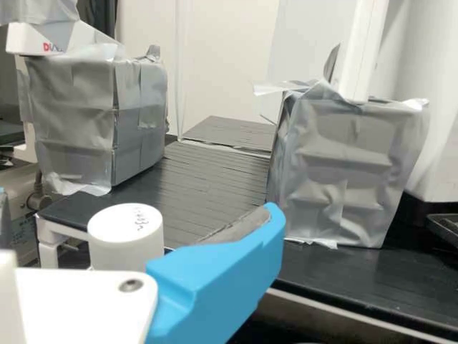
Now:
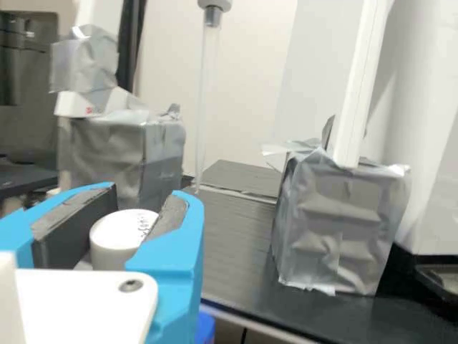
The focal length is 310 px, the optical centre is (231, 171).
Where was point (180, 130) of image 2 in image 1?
[160, 72]
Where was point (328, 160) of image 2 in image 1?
[333, 93]
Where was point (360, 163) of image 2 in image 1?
[369, 100]
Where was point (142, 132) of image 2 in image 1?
[111, 71]
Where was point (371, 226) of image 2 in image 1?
[380, 171]
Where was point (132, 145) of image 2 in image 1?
[101, 87]
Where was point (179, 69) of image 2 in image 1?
[164, 17]
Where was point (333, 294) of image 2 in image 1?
[334, 247]
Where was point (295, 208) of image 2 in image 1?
[293, 154]
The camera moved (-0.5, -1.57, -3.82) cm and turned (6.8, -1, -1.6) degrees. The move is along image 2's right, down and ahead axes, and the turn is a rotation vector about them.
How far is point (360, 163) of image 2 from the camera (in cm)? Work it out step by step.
In image 1: (369, 100)
Lens distortion: small
Corrected for the turn = (369, 100) rotated by (-6.8, 1, 1.6) degrees = (374, 141)
Parallax in y = 141 - 163 = -22 px
Pixels from centre = 141 - 171 = -30 px
Depth = (focal length · move down - pixels from centre · move ahead) / parallax = (310 · (-1.57) - (-30) · (-3.82)) / (-22) = (-486.7 - 114.6) / (-22) = -601.3 / (-22) = 27.3 cm
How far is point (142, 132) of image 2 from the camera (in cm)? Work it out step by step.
In image 1: (111, 71)
Lens distortion: small
Corrected for the turn = (111, 71) rotated by (-6.8, 1, 1.6) degrees = (123, 108)
Parallax in y = 108 - 132 = -24 px
Pixels from centre = 108 - 171 = -63 px
Depth = (focal length · move down - pixels from centre · move ahead) / parallax = (310 · (-1.57) - (-63) · (-3.82)) / (-24) = (-486.7 - 240.66) / (-24) = -727.36 / (-24) = 30.3 cm
